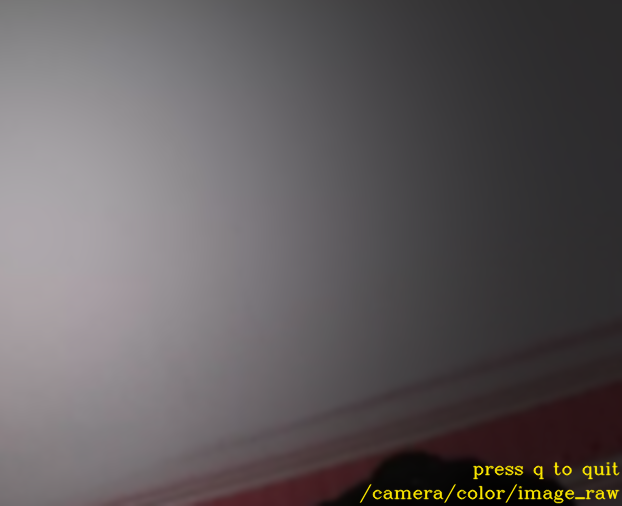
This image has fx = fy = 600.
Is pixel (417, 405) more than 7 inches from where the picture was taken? Yep
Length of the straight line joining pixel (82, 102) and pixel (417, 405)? 8 inches
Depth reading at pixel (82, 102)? 9 inches
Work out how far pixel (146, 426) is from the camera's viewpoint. 11 inches
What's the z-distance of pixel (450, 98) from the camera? 10 inches
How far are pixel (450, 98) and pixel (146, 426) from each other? 8 inches
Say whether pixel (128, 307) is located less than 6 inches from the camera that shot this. Nope
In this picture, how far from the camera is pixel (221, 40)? 9 inches
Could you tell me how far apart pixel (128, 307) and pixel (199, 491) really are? 4 inches
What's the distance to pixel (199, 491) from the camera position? 9 inches
